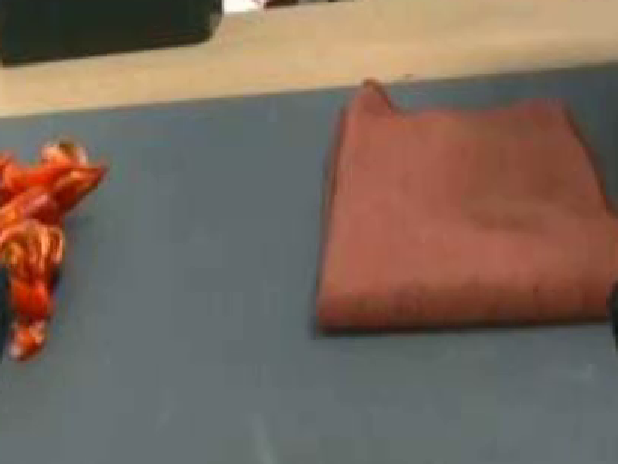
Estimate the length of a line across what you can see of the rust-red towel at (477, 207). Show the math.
Real size ≈ 14.0 cm
Opposite edges: (325, 207), (612, 207)
Apparent size = 612 − 325 = 287 px
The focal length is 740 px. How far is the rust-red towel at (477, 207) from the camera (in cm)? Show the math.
Depth = focal length × real size / apparent size = 740 × 14.0 / 287 = 36.1 cm
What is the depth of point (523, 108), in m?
0.45
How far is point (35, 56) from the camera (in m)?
0.78
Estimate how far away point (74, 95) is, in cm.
67.1
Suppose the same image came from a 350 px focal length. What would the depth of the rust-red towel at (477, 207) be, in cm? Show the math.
Depth = focal length × real size / apparent size = 350 × 14.0 / 287 = 17.1 cm
